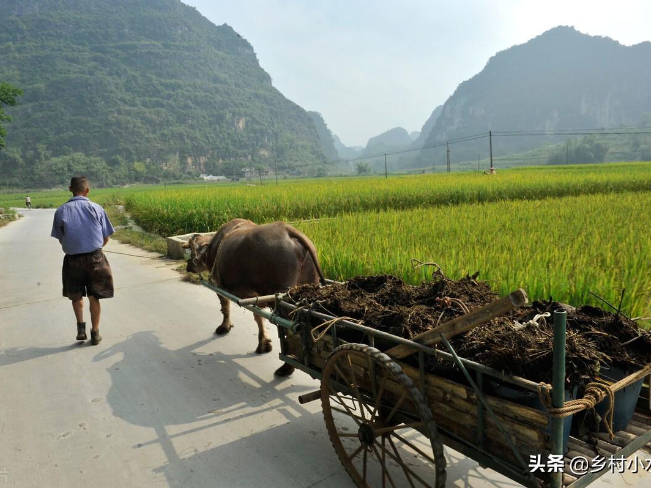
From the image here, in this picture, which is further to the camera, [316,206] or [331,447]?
[316,206]

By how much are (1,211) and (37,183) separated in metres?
53.7

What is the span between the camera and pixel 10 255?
35.0 feet

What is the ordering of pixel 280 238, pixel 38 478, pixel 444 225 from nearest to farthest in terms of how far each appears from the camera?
pixel 38 478 < pixel 280 238 < pixel 444 225

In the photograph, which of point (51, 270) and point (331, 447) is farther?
point (51, 270)

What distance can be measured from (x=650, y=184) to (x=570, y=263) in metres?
16.7

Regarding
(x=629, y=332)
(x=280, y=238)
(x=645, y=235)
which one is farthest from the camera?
(x=645, y=235)

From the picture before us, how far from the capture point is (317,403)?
3406 millimetres

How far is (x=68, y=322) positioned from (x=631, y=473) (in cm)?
559

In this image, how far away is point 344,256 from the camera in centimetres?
585

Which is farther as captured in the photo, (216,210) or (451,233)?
(216,210)

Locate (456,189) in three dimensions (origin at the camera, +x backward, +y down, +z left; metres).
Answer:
(-15.60, -1.82, -4.40)

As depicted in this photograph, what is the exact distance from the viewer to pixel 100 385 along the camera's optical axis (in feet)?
12.3

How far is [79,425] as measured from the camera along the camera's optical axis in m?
3.13

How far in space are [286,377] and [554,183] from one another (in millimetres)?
15843

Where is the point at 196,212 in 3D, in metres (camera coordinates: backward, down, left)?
(-12.01, -0.83, 3.40)

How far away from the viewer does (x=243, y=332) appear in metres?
4.90

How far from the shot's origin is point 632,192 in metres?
14.2

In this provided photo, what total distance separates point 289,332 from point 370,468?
94 cm

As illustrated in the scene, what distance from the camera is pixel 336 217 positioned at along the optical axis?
33.5ft

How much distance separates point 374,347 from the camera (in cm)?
224

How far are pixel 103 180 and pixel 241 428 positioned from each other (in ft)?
258

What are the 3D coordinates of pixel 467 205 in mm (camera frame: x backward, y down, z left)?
(-11771, -983, -3576)
